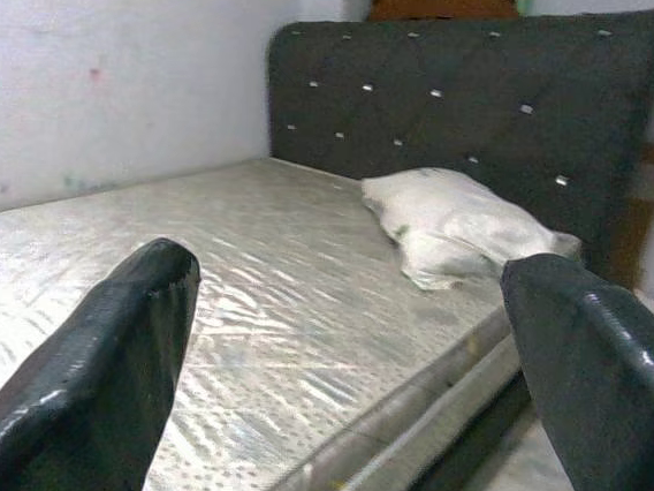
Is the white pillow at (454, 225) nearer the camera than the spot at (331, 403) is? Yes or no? no
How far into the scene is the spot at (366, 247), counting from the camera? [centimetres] Roughly 114.6 cm from the viewpoint.
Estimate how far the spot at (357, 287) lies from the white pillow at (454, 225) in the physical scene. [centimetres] Just about 26.2 cm.
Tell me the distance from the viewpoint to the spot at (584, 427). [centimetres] Its depth is about 7.7 cm.
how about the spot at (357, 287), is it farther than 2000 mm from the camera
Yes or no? no
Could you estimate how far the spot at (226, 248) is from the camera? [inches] 44.3 in, roughly.
